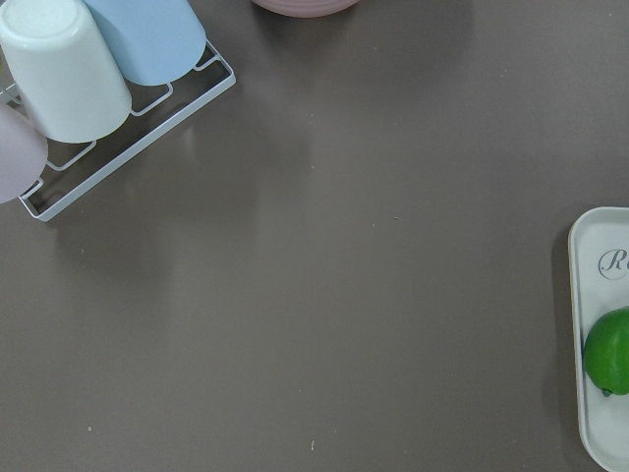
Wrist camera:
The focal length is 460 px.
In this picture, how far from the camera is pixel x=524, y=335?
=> Around 393 mm
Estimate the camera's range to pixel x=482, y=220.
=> Around 415 mm
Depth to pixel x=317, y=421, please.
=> Around 381 mm
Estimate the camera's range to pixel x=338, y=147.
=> Around 432 mm
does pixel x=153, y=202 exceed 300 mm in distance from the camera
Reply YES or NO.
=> YES
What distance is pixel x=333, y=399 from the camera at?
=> Around 385 mm
